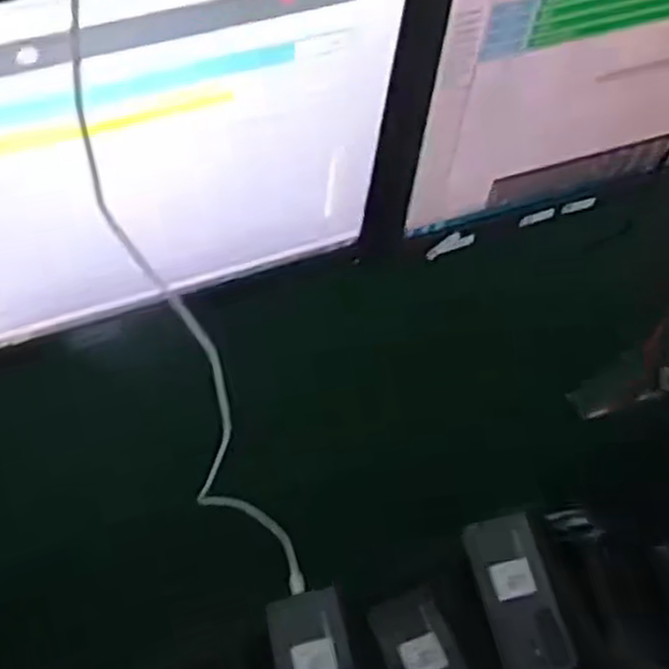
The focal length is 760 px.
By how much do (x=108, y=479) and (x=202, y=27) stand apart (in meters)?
0.60

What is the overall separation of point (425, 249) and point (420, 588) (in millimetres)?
366

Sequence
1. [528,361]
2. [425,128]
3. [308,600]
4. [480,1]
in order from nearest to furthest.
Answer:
1. [480,1]
2. [425,128]
3. [308,600]
4. [528,361]

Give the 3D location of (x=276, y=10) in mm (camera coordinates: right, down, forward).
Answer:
(-30, -166, 396)

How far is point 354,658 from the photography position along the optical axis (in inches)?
29.08

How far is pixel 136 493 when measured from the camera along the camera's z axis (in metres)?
0.85

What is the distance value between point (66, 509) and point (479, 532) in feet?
1.50

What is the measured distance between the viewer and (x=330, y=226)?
0.57 metres

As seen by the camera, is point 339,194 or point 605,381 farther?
point 605,381

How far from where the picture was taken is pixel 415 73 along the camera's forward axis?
476 millimetres

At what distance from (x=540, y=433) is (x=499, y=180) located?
1.586ft

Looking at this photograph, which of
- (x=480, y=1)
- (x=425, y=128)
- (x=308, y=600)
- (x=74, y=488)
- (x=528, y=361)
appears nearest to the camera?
(x=480, y=1)

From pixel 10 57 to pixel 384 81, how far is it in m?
0.22

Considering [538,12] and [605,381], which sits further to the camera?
[605,381]

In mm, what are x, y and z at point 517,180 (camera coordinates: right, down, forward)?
(144, -121, 606)

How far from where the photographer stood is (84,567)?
818 mm

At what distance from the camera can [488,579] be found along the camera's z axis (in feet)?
2.57

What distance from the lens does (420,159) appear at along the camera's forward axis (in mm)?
541

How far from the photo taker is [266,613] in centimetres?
74.7

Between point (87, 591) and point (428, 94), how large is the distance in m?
0.63

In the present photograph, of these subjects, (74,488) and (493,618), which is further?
(74,488)

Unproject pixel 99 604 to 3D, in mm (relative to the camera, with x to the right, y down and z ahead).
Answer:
(-257, 295, 809)

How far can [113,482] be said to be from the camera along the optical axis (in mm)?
858
